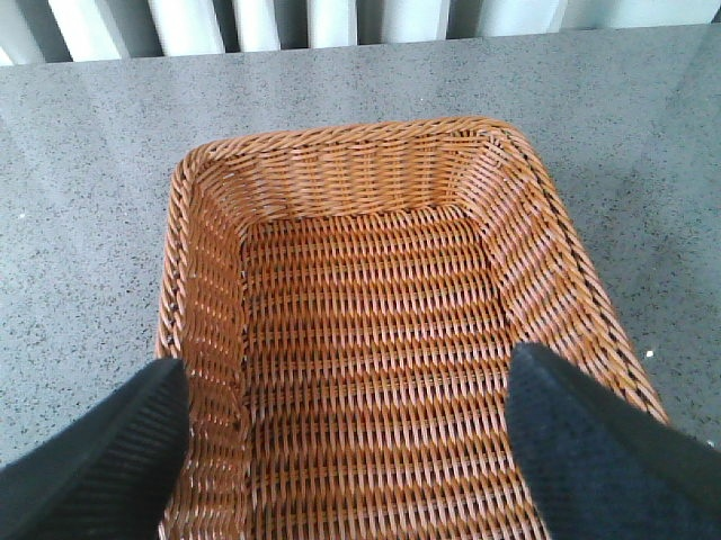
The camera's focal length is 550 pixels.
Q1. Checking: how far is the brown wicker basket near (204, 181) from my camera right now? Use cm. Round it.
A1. 37 centimeters.

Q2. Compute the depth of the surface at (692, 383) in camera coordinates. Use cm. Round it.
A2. 35 centimeters.

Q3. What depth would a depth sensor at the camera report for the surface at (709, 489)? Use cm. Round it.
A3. 6 centimeters.

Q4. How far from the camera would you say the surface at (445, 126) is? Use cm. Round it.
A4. 39 centimeters.

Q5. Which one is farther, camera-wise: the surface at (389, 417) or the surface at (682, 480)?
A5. The surface at (389, 417).

